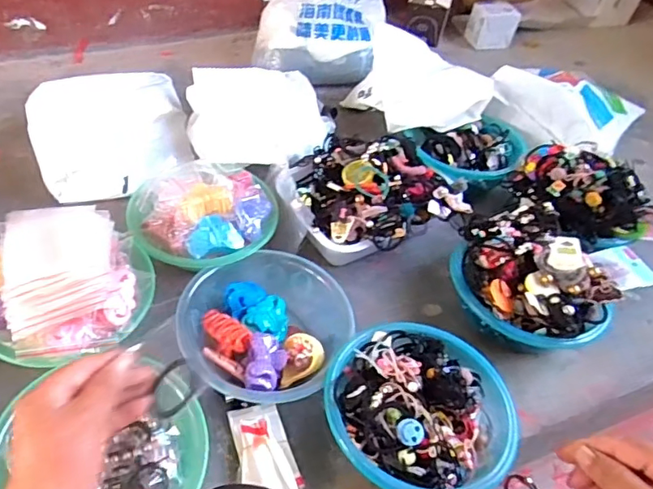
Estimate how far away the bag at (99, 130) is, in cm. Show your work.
Edge pixels: (28, 135), (188, 136)
Real size: about 31.1 cm
Size in pixels = sqrt((188 - 28)^2 + (136 - 135)^2) = 160 px
Focal length: about 520 px
Depth = focal length * real size / size in pixels = 520 * 31.1 / 160 = 101.1 cm
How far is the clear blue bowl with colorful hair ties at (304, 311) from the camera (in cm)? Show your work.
Edge pixels: (174, 327), (356, 327)
Real size: about 26.1 cm
Size in pixels = 356 - 174 = 182 px
Depth = focal length * real size / size in pixels = 520 * 26.1 / 182 = 74.6 cm
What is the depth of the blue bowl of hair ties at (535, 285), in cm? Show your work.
Edge pixels: (475, 216), (582, 344)
Real size: about 25.1 cm
Size in pixels = sqrt((582 - 475)^2 + (344 - 216)^2) = 167 px
Depth = focal length * real size / size in pixels = 520 * 25.1 / 167 = 78.2 cm
